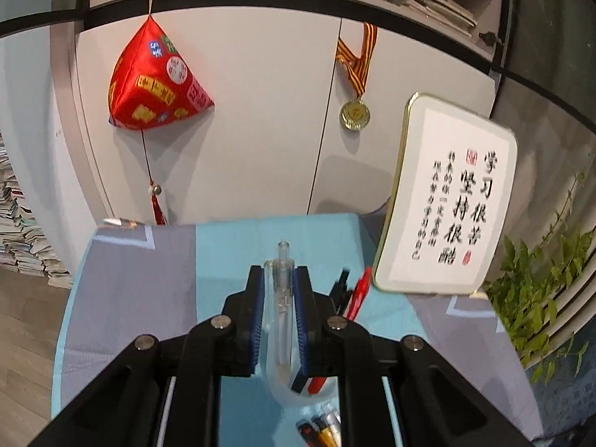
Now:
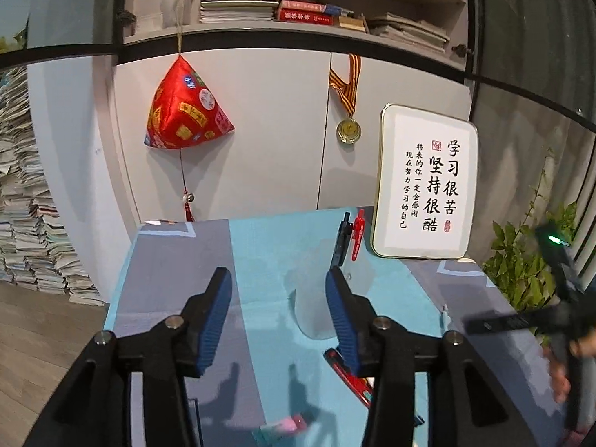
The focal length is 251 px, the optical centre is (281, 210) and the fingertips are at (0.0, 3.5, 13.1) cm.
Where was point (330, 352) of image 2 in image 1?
[306, 427]
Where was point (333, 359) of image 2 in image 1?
[308, 436]
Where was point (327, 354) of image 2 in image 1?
[302, 430]
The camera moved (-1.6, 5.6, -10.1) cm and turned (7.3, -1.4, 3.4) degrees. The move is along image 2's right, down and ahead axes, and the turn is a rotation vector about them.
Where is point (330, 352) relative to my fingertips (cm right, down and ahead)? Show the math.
Match in image 1: (306, 427)
Lens distortion: too large to triangulate
Depth by eye ≈ 23.0 cm
Right of the camera ≈ 5.1 cm
Down from the camera ≈ 14.8 cm
From the fingertips = (right, down, depth) - fingertips = (5.1, 14.8, 23.0) - (0.0, 3.5, 13.1) = (5.1, 11.3, 9.9) cm
Between the fingers? no
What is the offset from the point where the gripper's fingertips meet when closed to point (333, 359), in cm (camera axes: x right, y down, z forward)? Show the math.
Match in image 1: (308, 436)
Lens distortion: too large to triangulate
Depth by eye ≈ 22.3 cm
Right of the camera ≈ 5.4 cm
Down from the camera ≈ 15.3 cm
From the fingertips = (right, down, depth) - fingertips = (5.4, 15.3, 22.3) - (0.0, 3.5, 13.1) = (5.4, 11.8, 9.2) cm
Between the fingers? no
